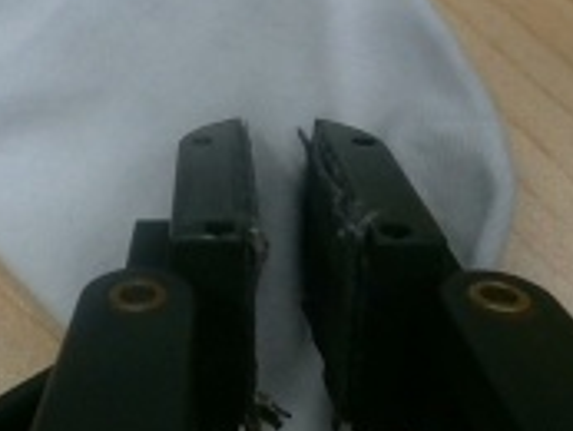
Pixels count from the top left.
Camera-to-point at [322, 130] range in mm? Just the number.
97

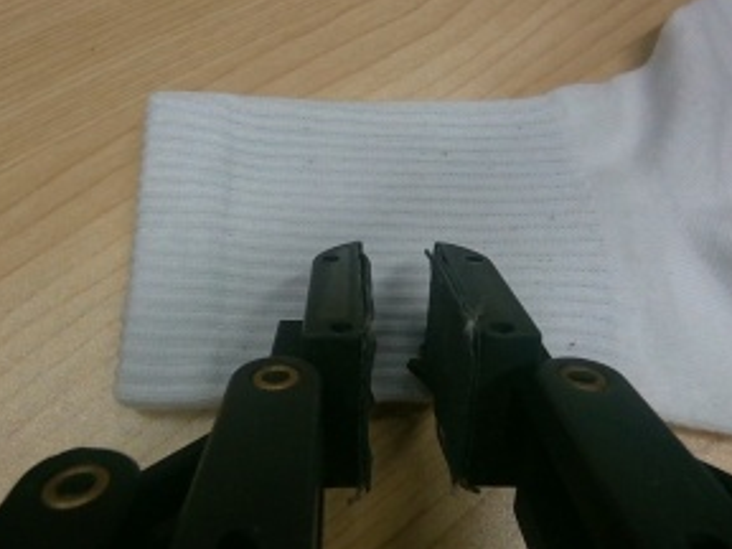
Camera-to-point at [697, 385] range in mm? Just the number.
112

